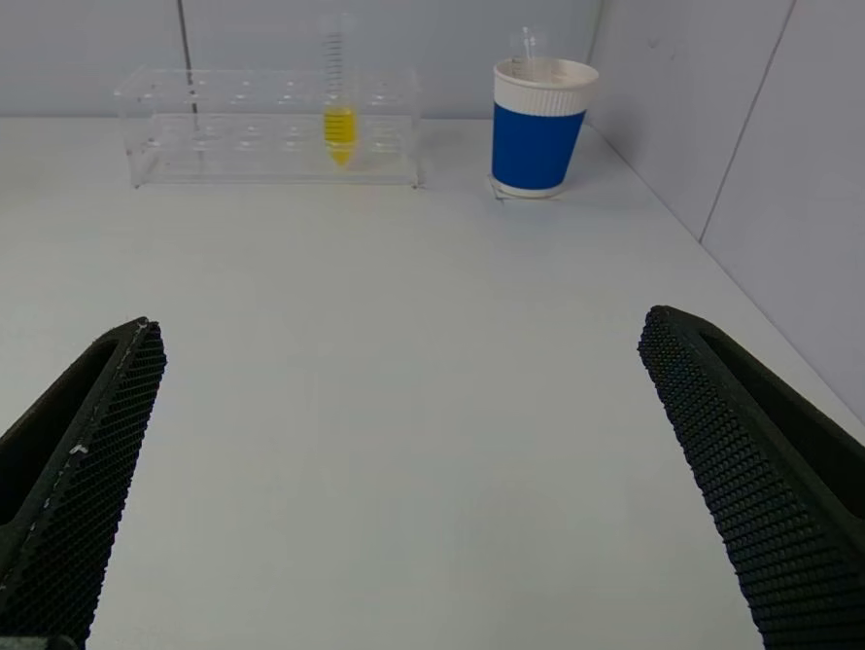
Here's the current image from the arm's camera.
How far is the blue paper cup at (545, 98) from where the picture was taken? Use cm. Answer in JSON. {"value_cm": 44.7}
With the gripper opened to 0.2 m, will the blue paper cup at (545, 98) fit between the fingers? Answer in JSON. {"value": true}
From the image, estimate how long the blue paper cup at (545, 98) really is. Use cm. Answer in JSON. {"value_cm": 11.0}
